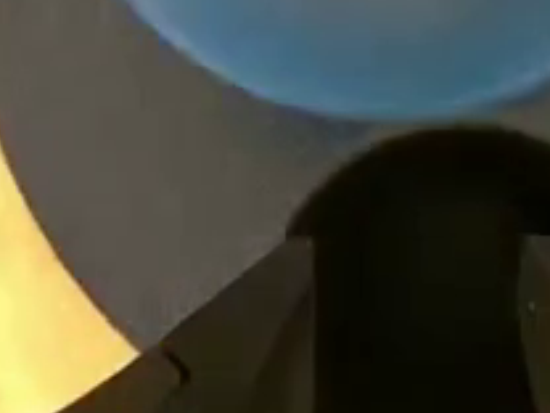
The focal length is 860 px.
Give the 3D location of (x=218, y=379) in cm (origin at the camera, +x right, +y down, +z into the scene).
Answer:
(-0.4, 1.3, 6.9)

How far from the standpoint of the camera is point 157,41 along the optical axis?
292 mm

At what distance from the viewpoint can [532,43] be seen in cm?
20.8

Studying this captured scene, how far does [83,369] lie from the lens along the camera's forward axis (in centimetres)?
30.3

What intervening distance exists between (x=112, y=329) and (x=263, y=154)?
7.9 cm

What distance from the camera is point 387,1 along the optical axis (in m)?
0.259

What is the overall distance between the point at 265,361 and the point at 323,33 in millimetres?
183

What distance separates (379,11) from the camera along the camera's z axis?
256 mm

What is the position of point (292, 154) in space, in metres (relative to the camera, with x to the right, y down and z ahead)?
(0.006, -0.018, 0.284)

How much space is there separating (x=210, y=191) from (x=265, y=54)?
0.247 feet

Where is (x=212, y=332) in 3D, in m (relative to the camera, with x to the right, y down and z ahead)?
(-0.005, 0.011, 0.078)

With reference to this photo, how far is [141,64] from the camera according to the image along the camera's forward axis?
11.54 inches

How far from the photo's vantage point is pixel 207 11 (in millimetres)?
235

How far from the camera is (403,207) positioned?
16.7cm

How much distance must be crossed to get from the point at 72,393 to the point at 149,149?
0.087 metres

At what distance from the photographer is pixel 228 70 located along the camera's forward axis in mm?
220

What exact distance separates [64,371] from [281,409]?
23.9 centimetres
